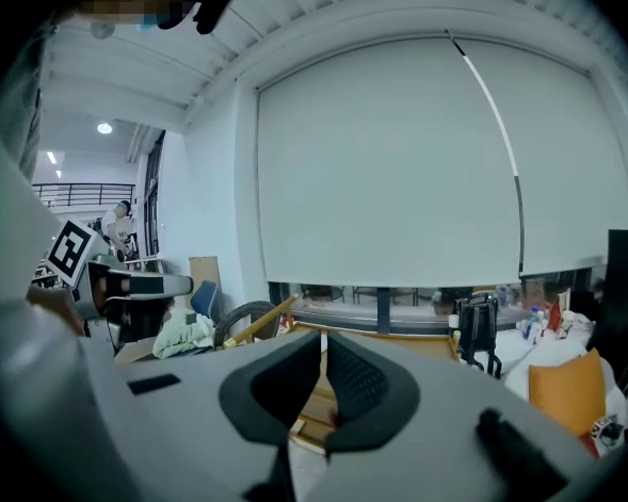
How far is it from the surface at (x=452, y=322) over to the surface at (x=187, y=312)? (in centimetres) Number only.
181.0

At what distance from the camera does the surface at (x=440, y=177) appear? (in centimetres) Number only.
67.1

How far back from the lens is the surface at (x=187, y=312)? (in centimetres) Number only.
105.0

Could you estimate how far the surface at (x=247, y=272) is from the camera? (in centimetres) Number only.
117.5

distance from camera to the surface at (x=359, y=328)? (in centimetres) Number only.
107.0

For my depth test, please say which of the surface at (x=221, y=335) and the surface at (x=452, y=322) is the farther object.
surface at (x=221, y=335)

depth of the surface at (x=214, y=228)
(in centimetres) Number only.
125.2

